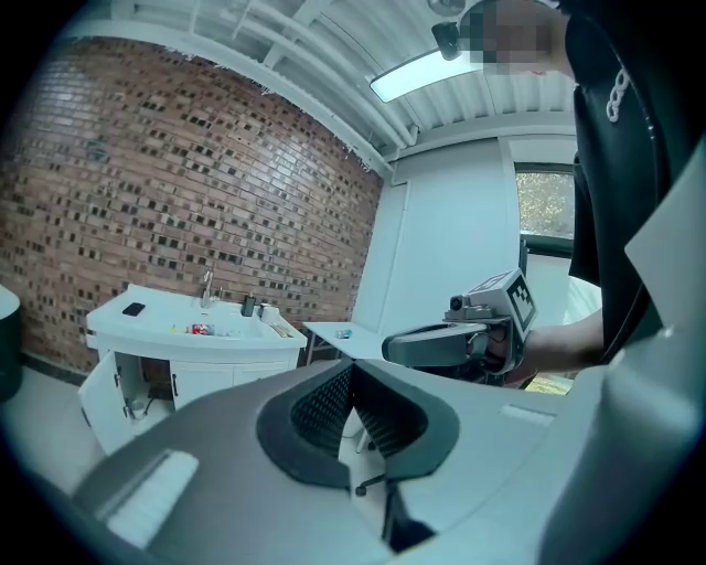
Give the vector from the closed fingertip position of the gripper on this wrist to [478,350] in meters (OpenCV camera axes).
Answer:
(0.115, 0.016, 0.026)

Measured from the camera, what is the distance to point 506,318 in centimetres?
13.5

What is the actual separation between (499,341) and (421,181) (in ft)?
6.02

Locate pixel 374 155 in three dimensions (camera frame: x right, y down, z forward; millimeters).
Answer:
(213, -1346, 1539)

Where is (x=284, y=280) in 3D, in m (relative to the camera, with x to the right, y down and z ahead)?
(-0.547, 0.005, 1.236)

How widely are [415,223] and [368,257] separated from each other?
60.5cm

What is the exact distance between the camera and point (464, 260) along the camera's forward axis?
1.17 m

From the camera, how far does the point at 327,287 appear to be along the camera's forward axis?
5.042 feet

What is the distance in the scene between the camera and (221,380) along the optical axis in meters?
0.59

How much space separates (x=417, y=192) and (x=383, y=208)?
0.42 meters

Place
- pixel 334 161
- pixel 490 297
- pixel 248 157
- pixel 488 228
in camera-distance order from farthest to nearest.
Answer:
pixel 334 161 → pixel 488 228 → pixel 248 157 → pixel 490 297

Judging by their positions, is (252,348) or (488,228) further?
(488,228)

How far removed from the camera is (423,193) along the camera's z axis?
148.7 centimetres

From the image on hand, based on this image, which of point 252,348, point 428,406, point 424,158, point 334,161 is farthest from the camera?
point 424,158

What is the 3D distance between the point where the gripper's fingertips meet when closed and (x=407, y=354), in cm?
5.5

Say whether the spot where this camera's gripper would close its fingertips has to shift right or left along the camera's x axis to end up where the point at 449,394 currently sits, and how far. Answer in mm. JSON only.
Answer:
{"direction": "right", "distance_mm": 29}

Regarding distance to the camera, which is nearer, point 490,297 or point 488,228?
point 490,297

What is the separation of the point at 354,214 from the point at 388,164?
0.76 m

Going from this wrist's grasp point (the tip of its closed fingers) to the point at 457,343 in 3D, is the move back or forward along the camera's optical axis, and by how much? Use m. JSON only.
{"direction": "forward", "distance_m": 0.025}

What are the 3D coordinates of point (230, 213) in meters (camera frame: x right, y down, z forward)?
(-0.798, -0.429, 0.883)

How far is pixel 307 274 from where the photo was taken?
1369mm

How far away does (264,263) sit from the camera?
1105mm

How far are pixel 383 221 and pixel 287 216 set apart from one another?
40.64 inches

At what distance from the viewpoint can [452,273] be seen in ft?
4.00

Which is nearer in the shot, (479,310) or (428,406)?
(428,406)

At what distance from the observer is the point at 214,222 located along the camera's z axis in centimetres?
82.8

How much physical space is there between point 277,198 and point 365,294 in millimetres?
1216
